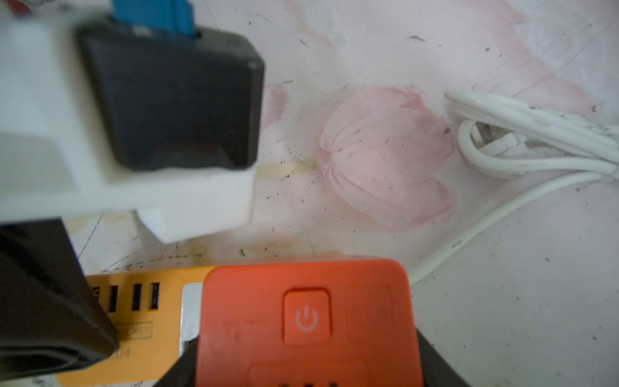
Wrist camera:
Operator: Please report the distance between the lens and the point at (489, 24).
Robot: About 19.2 centimetres
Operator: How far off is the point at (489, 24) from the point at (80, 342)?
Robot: About 34.2 centimetres
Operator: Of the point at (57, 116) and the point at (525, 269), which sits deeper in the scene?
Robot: The point at (525, 269)
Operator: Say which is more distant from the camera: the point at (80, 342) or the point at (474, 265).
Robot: The point at (474, 265)
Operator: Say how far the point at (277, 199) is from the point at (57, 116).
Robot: About 12.1 centimetres
